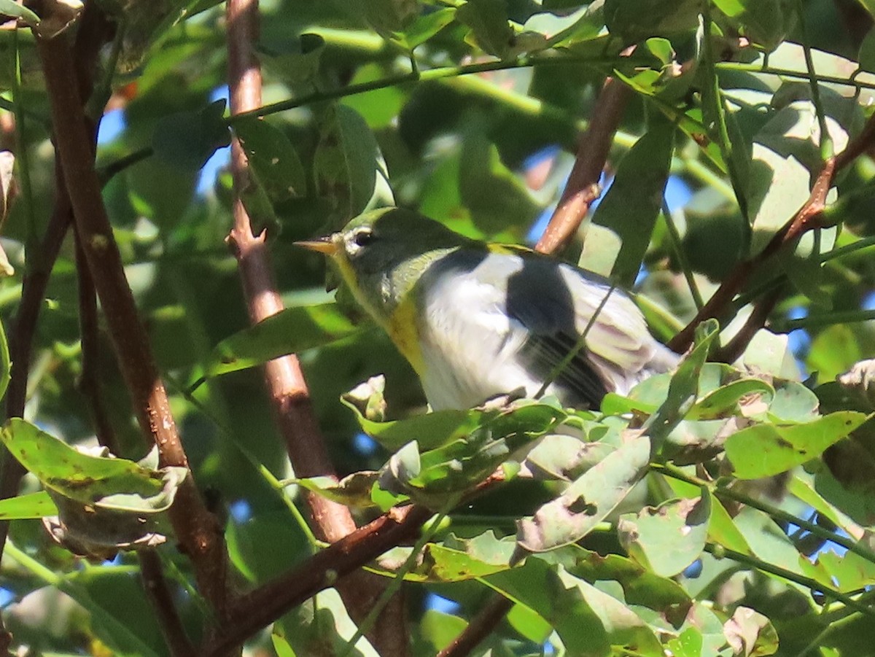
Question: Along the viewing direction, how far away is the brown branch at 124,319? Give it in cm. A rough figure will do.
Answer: about 38 cm

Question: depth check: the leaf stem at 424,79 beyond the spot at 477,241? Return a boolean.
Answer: false

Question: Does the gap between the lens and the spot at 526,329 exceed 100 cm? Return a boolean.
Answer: false

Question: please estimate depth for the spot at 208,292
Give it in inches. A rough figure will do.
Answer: about 21 in

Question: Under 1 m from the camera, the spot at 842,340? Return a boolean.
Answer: true

